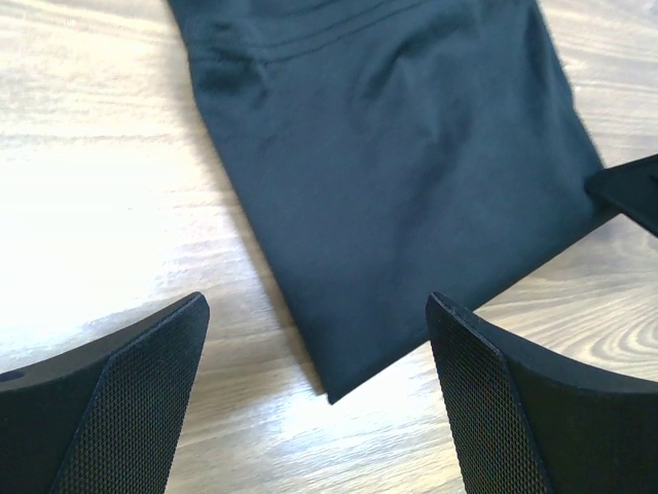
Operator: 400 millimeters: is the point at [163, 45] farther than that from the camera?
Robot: no
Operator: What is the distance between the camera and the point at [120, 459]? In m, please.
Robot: 0.090 meters.
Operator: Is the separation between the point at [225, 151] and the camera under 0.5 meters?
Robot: yes
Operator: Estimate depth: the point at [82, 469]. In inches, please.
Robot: About 3.0 inches from the camera.
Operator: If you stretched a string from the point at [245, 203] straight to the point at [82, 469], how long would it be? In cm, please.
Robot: Just about 12.9 centimeters.
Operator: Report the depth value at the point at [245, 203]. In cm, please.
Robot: About 18.8 centimeters.
